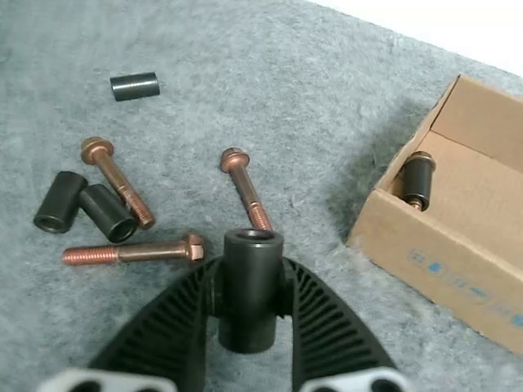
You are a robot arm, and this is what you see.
How long is the single black sleeve @ (135, 85) at its longest point? Measure in m. 0.034 m.
I need to know which is nearer the camera, the single black sleeve @ (135, 85) or the open brown cardboard box @ (440, 246). The open brown cardboard box.
